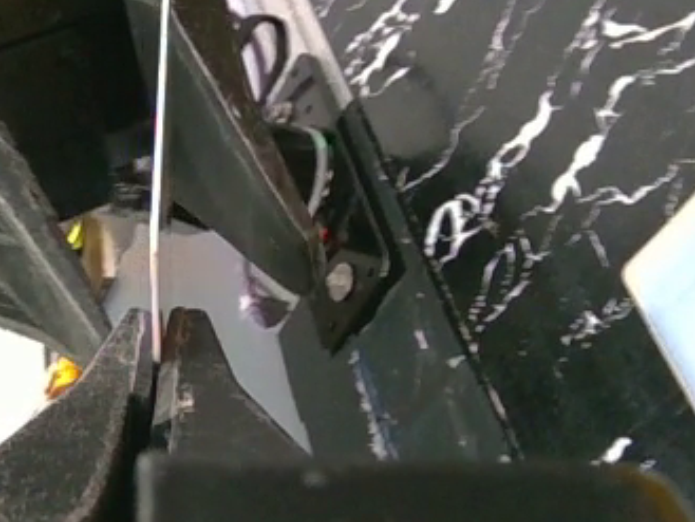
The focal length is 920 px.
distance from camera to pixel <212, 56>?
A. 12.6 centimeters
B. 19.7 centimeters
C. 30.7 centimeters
B.
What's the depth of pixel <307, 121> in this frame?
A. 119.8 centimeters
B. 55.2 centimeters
B.
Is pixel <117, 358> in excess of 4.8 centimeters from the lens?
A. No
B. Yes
B.
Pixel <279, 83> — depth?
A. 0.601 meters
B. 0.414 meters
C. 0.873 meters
A.
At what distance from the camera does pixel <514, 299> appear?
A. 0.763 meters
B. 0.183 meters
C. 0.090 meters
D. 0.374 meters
D.
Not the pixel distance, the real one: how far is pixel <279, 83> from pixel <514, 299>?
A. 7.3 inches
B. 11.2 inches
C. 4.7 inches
B.
